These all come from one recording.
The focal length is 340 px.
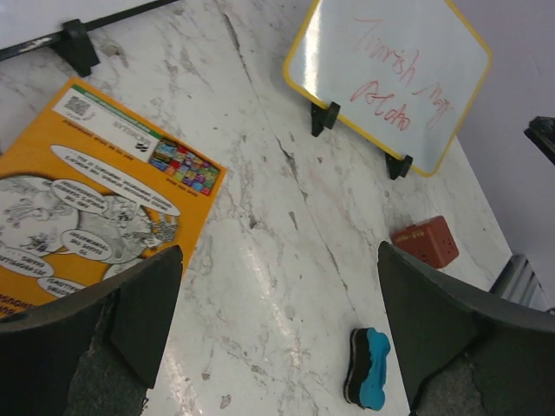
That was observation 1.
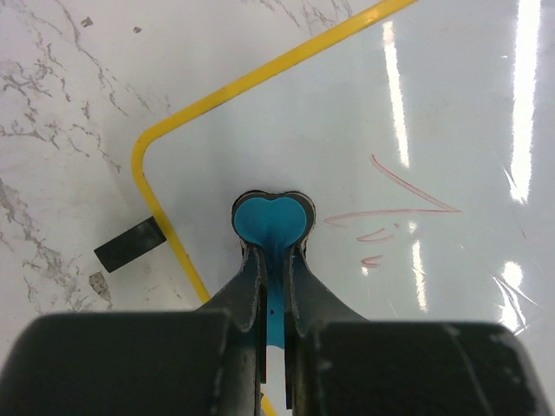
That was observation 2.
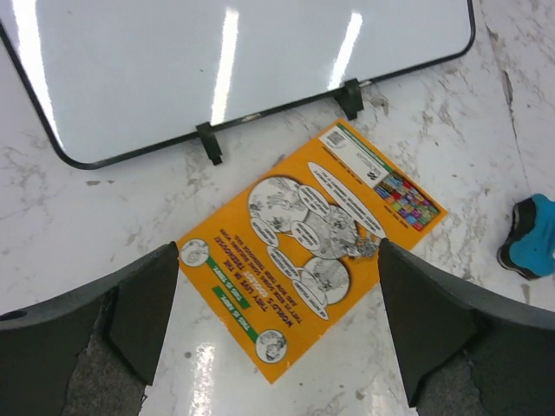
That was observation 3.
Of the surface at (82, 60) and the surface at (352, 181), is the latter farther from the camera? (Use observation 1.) yep
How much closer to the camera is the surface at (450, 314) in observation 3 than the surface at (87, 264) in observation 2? 3.2 inches
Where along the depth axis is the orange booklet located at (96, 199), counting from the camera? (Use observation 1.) 8.8 inches
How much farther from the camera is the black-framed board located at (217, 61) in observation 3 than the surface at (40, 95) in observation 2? 5.1 inches
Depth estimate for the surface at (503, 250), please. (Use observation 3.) 11.6 inches
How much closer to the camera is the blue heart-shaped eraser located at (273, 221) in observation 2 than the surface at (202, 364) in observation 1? 4.4 inches
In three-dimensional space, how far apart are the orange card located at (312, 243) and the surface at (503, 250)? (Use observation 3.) 6.7 inches
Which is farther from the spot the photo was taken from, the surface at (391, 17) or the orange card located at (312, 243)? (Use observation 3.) the surface at (391, 17)
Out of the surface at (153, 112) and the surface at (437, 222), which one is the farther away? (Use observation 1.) the surface at (437, 222)
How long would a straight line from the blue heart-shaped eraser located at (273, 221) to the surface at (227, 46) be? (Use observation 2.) 6.5 inches
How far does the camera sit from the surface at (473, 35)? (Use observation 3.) 13.9 inches
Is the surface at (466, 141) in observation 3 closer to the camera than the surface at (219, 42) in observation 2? nope
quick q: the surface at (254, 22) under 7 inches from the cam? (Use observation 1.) nope
